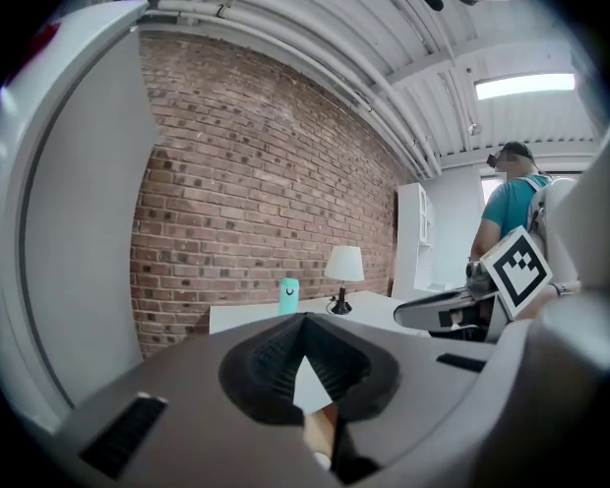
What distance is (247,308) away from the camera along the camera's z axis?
67.9cm

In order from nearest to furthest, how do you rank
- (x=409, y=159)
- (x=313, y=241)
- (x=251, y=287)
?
(x=251, y=287) → (x=313, y=241) → (x=409, y=159)

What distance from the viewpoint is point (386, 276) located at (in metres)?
1.559

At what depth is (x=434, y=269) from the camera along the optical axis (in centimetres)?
206.8

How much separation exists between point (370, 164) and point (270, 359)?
1.672m

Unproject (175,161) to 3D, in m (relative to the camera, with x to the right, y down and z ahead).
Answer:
(-0.589, -0.374, 0.492)

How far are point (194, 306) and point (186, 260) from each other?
22.2 centimetres

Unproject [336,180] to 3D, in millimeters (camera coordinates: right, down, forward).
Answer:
(242, -479, 1053)

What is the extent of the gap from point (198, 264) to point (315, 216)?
714mm

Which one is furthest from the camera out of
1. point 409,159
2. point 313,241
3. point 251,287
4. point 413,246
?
point 409,159

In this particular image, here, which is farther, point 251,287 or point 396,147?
point 396,147

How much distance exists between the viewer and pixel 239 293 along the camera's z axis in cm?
69.6

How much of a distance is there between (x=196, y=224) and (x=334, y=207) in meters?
0.861

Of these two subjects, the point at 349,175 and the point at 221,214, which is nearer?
the point at 221,214

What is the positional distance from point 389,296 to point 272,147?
6.384 ft

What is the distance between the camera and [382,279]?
150.2 cm

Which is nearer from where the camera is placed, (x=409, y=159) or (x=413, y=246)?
(x=413, y=246)

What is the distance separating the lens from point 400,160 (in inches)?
72.87

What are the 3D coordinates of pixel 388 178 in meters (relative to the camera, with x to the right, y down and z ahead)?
(0.992, -0.778, 1.551)

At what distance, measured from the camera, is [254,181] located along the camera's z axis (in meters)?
0.717

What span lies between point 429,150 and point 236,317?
2.763 m

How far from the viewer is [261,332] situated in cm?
7.7

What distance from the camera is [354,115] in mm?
1202
